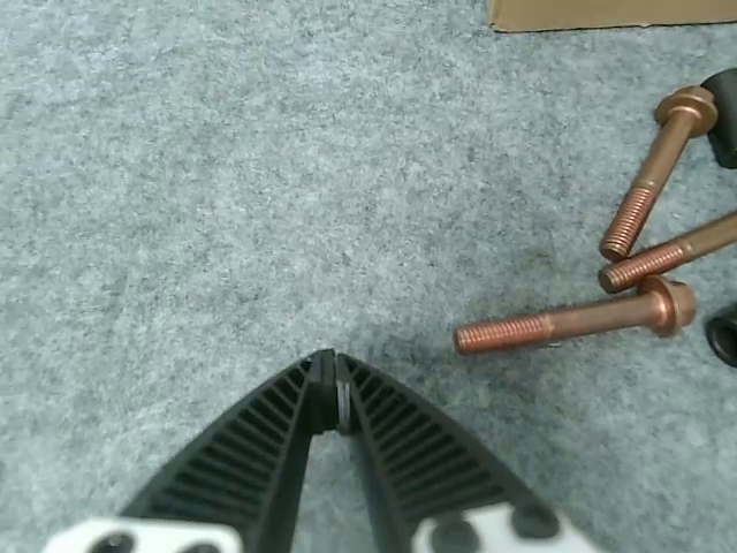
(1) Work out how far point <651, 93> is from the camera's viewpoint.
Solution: 0.212 meters
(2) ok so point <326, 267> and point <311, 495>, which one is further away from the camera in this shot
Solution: Point <326, 267>
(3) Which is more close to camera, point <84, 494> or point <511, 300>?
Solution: Point <84, 494>
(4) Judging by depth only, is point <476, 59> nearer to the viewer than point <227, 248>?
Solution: No
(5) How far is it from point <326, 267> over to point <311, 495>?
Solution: 0.072 meters
